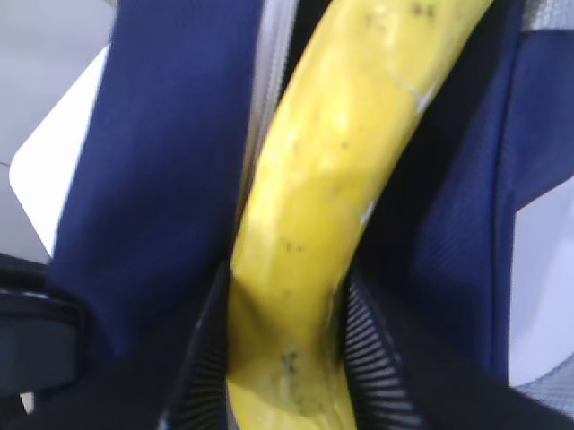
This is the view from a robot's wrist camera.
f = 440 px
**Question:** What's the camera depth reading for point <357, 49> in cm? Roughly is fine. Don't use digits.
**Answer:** nine centimetres

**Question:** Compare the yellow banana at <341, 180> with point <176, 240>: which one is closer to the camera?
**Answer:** the yellow banana at <341, 180>

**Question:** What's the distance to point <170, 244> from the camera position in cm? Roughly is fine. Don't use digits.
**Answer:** twelve centimetres

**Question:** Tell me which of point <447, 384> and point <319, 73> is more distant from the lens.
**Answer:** point <319, 73>

